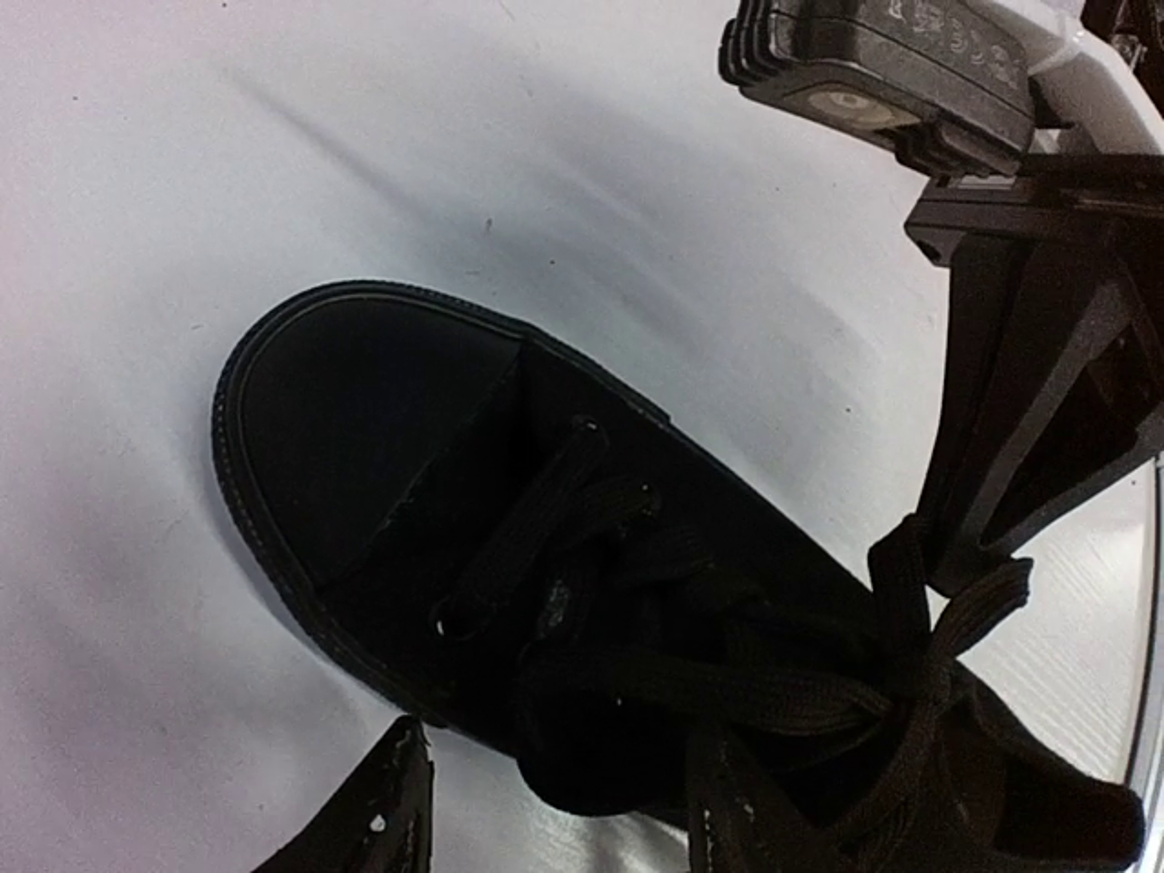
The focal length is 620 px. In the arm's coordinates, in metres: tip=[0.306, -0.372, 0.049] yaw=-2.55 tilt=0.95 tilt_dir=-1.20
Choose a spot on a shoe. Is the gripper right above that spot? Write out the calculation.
Shoe: at (491, 528)
Going straight down, the gripper lands at: (567, 738)
Offset right in the image: about -0.013 m
Offset up in the image: about 0.036 m
Image right, in the arm's axes = (cos(yaw), sin(yaw)) = (cos(-2.55), sin(-2.55)) = (-0.830, -0.558)
Image up, in the arm's axes = (-sin(yaw), cos(yaw)) = (0.558, -0.830)
Move = offset right * image right + offset up * image up = -0.013 * (-0.830, -0.558) + 0.036 * (0.558, -0.830) = (0.031, -0.023) m
Target = tip + move = (0.306, -0.372) + (0.031, -0.023) = (0.337, -0.395) m
Distance to move = sqrt(0.031^2 + (-0.023)^2) = 0.039 m
Lined up (within 0.02 m)? 0.039 >= 0.02, so no
